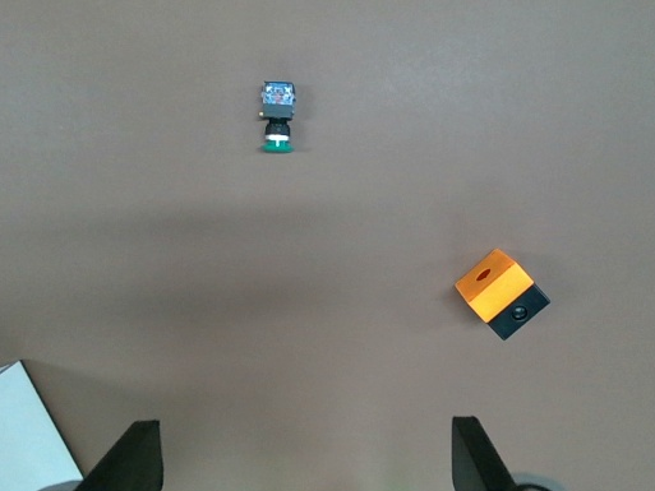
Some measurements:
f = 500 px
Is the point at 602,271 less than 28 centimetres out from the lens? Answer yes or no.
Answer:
no
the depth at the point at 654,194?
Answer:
Somewhere near 59.7 centimetres.
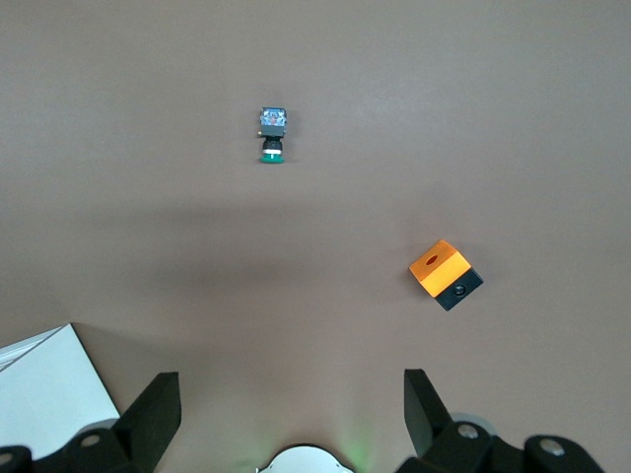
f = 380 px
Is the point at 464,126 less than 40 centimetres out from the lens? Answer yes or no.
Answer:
no
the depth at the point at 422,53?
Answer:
Somewhere near 55.3 centimetres.
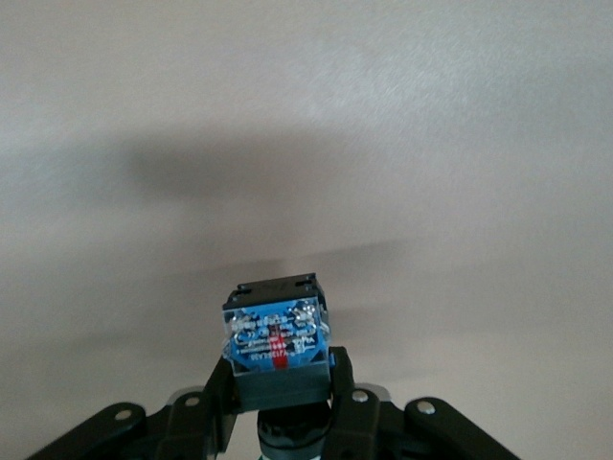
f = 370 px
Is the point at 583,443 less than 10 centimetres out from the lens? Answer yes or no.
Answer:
no
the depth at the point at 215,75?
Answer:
Somewhere near 15.8 centimetres.
